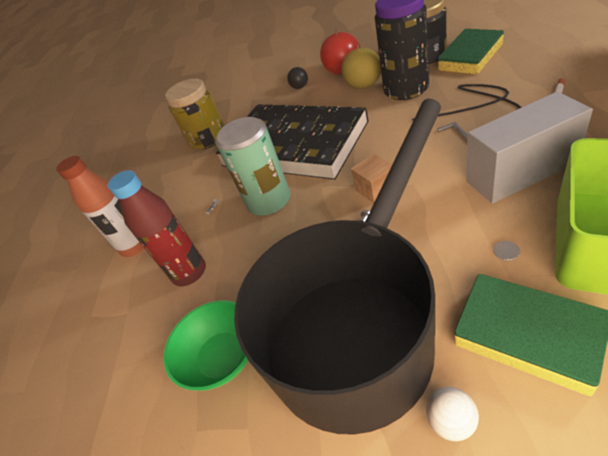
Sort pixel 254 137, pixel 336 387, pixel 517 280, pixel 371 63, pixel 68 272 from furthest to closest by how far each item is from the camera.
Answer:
pixel 371 63
pixel 68 272
pixel 254 137
pixel 517 280
pixel 336 387

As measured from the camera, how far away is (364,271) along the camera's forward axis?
453 millimetres

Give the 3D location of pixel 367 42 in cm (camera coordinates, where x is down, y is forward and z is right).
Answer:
(-38.6, 87.0, 13.2)

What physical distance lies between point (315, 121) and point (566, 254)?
40.8 centimetres

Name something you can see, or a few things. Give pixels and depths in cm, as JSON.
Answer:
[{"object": "cube", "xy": [370, 176], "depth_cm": 52.4}, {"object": "ball", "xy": [451, 413], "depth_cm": 31.9}, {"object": "book", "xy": [311, 136], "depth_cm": 63.9}]

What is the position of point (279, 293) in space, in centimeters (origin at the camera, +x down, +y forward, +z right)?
(6.9, 43.7, -2.6)

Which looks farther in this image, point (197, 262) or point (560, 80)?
point (560, 80)

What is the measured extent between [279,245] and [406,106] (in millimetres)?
392

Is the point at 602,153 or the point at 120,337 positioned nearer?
the point at 602,153

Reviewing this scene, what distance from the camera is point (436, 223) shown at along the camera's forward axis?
1.632 feet

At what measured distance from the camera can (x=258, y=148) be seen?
1.657ft

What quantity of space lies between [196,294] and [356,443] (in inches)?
10.20

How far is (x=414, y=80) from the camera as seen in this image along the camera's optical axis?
0.659m

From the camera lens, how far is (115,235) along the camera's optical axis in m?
0.563

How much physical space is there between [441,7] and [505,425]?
2.076ft

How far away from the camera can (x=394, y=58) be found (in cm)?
63.7

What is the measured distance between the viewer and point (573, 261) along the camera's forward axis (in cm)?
37.7

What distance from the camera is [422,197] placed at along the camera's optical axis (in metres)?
0.533
